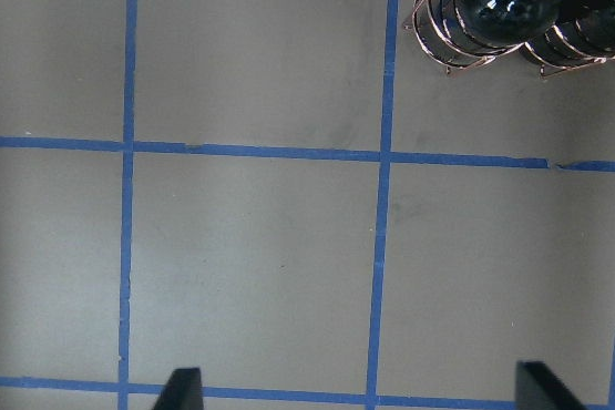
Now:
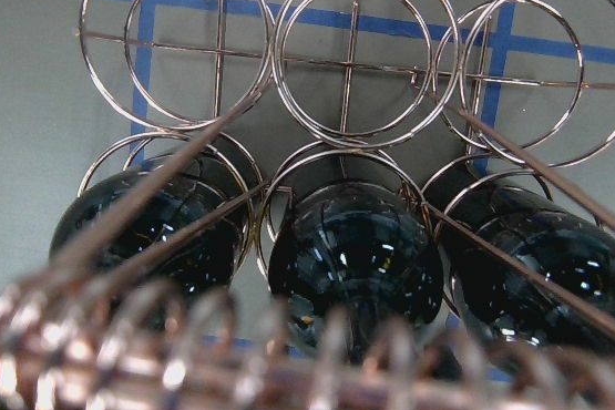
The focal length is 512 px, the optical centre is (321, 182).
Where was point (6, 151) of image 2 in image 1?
[295, 20]
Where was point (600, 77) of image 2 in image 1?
out of view
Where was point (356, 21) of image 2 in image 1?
out of view
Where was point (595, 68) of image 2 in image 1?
out of view
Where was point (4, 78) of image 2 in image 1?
out of view
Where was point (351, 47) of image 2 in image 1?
out of view
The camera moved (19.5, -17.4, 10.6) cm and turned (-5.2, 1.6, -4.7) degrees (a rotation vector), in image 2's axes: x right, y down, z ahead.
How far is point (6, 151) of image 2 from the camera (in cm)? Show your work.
In image 1: (295, 20)
Lens distortion: small
Without the rotation = (295, 20) rotated by (5.2, -1.6, 4.7) degrees = (295, -35)
Parallax in x = 295 - 6 = 289 px
Pixels from centre = 295 - 321 = -26 px
Depth = (focal length * move right - pixels from centre * move ahead) / parallax = (512 * 19.5 - (-26) * 10.6) / 289 = (9984 - (-275.6)) / 289 = 10259.6 / 289 = 35.5 cm
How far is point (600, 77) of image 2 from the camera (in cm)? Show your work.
In image 1: out of view, so can't triangulate
Depth by eye ≈ 34.5 cm
